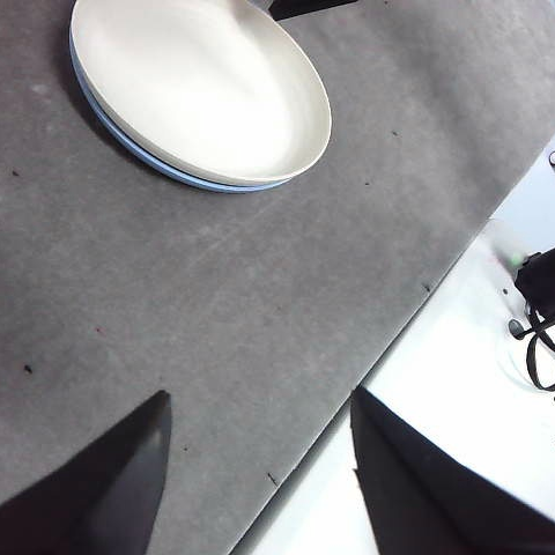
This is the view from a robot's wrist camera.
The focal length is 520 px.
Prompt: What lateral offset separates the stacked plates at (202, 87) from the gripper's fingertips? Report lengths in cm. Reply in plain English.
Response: Relative to the jaws, the side-to-side position of the stacked plates at (202, 87) is 4.9 cm to the left.

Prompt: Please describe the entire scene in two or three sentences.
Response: A cream-coloured round dish rests on top of a blue one on a mottled grey surface marked with small dark specks. To the right, beyond the edge of the grey surface, there is a bright white area with a partly visible black object. Two dark gripper fingers extend into the view from the bottom of the image.

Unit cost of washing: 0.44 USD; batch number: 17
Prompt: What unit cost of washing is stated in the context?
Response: 0.44 USD

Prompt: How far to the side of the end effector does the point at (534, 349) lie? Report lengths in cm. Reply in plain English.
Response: The side offset from the fingertips to the point at (534, 349) works out to 24.9 cm to the right.

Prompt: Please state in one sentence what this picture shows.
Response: The picture shows a view past two dark gripper fingers towards round, shallow dishes on a grey surface.

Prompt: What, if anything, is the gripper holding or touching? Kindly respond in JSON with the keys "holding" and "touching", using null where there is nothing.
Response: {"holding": null, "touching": null}

